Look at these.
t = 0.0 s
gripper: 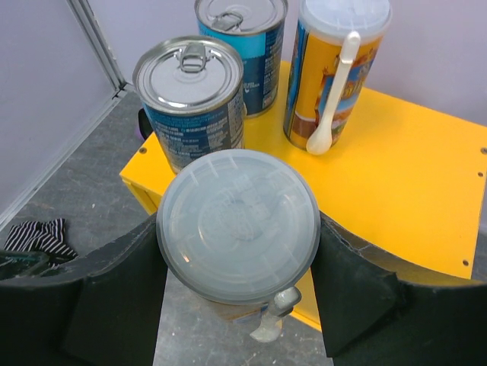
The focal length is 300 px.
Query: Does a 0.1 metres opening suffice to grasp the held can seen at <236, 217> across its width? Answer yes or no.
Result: yes
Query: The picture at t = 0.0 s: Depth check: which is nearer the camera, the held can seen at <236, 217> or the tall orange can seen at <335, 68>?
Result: That's the held can.
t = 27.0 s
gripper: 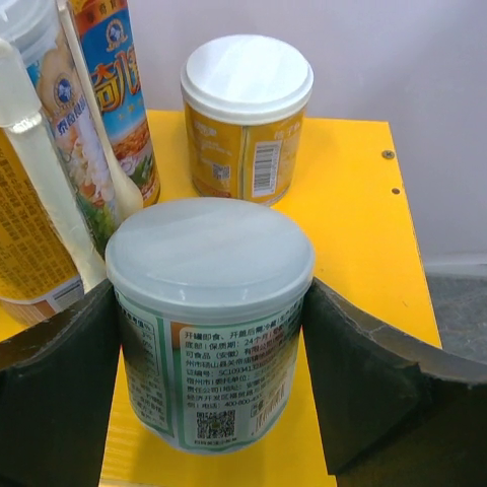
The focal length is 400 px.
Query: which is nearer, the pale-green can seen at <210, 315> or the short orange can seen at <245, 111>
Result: The pale-green can is closer to the camera.
